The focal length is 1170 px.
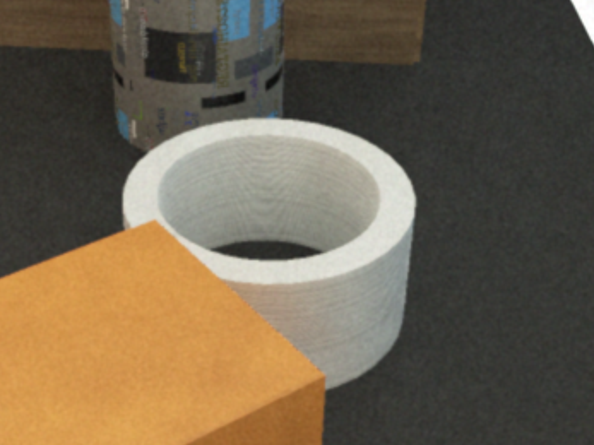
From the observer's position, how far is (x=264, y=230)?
0.453 m

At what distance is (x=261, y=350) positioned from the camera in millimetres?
293

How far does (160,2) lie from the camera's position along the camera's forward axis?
0.452 meters

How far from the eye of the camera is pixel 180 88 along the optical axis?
0.472 m

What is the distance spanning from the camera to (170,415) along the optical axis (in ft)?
0.896

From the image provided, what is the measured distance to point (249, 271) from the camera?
36.2 centimetres
